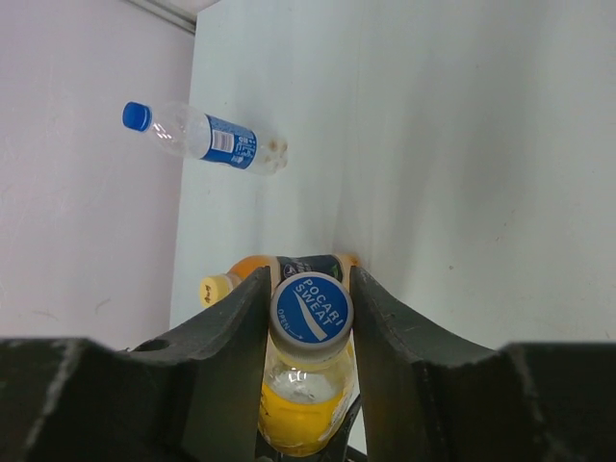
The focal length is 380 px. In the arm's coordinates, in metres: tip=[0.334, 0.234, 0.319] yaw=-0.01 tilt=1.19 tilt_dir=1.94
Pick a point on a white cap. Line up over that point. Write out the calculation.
White cap: at (311, 312)
Where the gripper would land: (517, 282)
Gap right in the image: about 0.017 m (measured in the arm's xy plane; from this camera angle, the point appears left of the landing spot)
Gap up in the image: about -0.013 m
Image right, in the arm's axes = (cos(yaw), sin(yaw)) = (cos(-0.01), sin(-0.01)) = (1.000, -0.010)
Image up, in the arm's axes = (-sin(yaw), cos(yaw)) = (0.010, 1.000)
Move = gap right * image right + gap up * image up = 0.017 * (1.000, -0.010) + (-0.013) * (0.010, 1.000) = (0.017, -0.013) m
Goal = tip + move = (0.334, 0.234) + (0.017, -0.013) = (0.351, 0.221) m
Distance to move = sqrt(0.017^2 + (-0.013)^2) = 0.021 m
Lined up to begin with (within 0.02 m)? 0.021 >= 0.02, so no
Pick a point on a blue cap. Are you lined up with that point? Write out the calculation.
Blue cap: at (138, 115)
Where the gripper would land: (517, 282)
Gap right in the image: about -0.309 m
Gap up in the image: about 0.189 m
Image right, in the arm's axes = (cos(yaw), sin(yaw)) = (cos(-0.01), sin(-0.01)) = (1.000, -0.010)
Image up, in the arm's axes = (-sin(yaw), cos(yaw)) = (0.010, 1.000)
Move = gap right * image right + gap up * image up = -0.309 * (1.000, -0.010) + 0.189 * (0.010, 1.000) = (-0.307, 0.192) m
Goal = tip + move = (0.334, 0.234) + (-0.307, 0.192) = (0.027, 0.426) m
Distance to move = sqrt((-0.307)^2 + 0.192^2) = 0.362 m
Lined up (within 0.02 m)? 0.362 >= 0.02, so no
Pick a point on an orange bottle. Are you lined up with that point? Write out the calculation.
Orange bottle: at (215, 288)
Where the gripper would land: (517, 282)
Gap right in the image: about -0.183 m
Gap up in the image: about -0.004 m
Image right, in the arm's axes = (cos(yaw), sin(yaw)) = (cos(-0.01), sin(-0.01)) = (1.000, -0.010)
Image up, in the arm's axes = (-sin(yaw), cos(yaw)) = (0.010, 1.000)
Move = gap right * image right + gap up * image up = -0.183 * (1.000, -0.010) + (-0.004) * (0.010, 1.000) = (-0.183, -0.002) m
Goal = tip + move = (0.334, 0.234) + (-0.183, -0.002) = (0.151, 0.232) m
Distance to move = sqrt((-0.183)^2 + (-0.002)^2) = 0.183 m
Lined up (within 0.02 m)? 0.183 >= 0.02, so no
